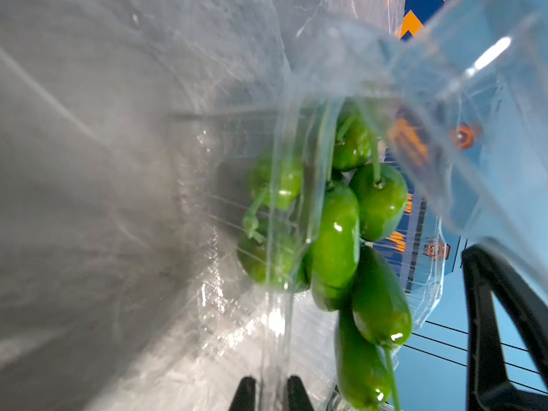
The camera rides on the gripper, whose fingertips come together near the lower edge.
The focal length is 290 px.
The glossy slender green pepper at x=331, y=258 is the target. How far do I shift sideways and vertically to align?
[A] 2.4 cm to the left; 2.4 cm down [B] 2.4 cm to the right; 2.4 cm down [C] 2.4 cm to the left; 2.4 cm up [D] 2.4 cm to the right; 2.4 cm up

D

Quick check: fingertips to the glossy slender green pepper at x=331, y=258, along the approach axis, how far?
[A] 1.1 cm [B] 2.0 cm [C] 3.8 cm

C

